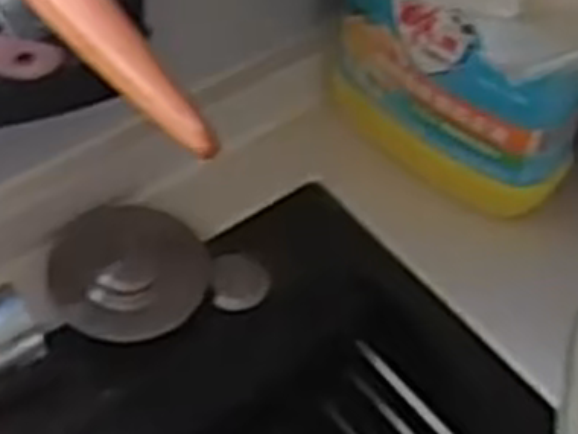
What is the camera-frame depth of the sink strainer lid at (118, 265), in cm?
61.6
